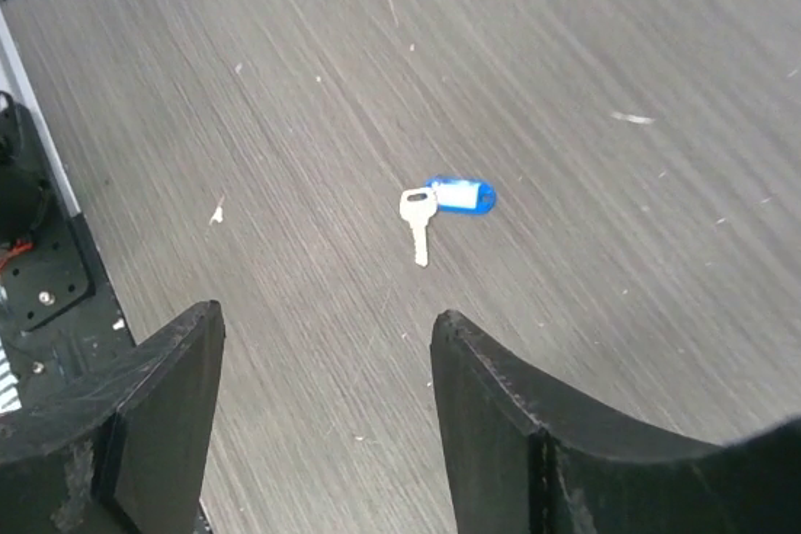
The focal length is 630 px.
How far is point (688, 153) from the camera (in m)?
0.387
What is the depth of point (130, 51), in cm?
53.4
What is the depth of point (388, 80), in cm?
45.8
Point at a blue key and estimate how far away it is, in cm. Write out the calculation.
Pixel: (465, 197)
Endpoints: (437, 193), (495, 199)
Span in pixels = √((495 − 437)² + (199 − 193)²) = 58 px
Real span ≈ 3.8 cm
Depth = focal length × real span / span in pixels = 630 × 3.8 / 58 = 41.3 cm
